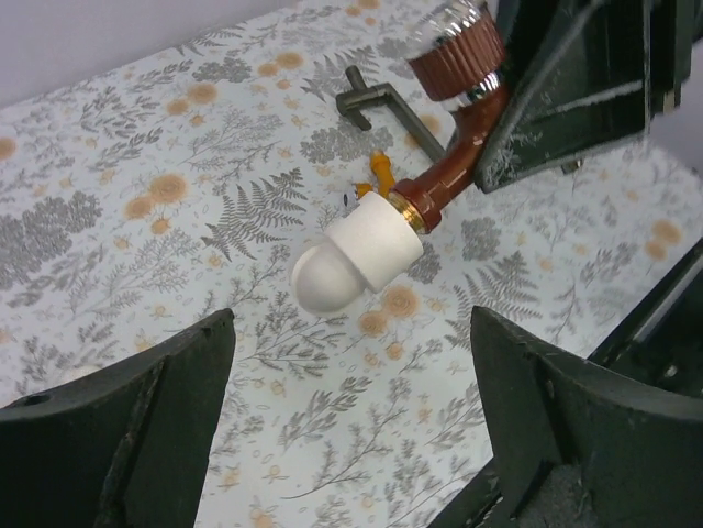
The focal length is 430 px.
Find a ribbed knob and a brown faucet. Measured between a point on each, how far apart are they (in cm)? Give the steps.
Ribbed knob: pixel (459, 43), depth ≈ 16.9 cm
Brown faucet: pixel (457, 72), depth ≈ 17.4 cm
Difference in the image plane ≈ 0.9 cm
Depth difference = 17.4 - 16.9 = 0.5 cm
Distance = √(difference in the image plane² + depth difference²) = √(0.9² + 0.5²) = 1.0 cm
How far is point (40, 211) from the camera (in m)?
0.493
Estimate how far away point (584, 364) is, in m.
0.096
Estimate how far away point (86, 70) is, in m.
0.600
